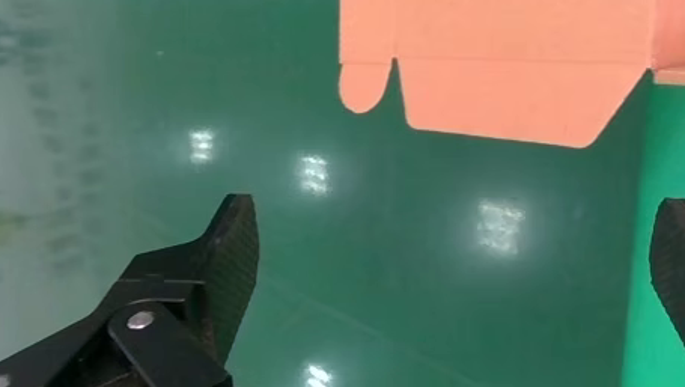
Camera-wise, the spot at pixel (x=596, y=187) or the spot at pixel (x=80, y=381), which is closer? The spot at pixel (x=80, y=381)
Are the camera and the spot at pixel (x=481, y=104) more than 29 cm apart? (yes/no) Yes
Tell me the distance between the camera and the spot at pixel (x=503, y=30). About 37.3 cm
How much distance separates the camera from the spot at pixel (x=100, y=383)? About 10.9 cm
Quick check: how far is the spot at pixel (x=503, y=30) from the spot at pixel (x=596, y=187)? About 10.9 cm
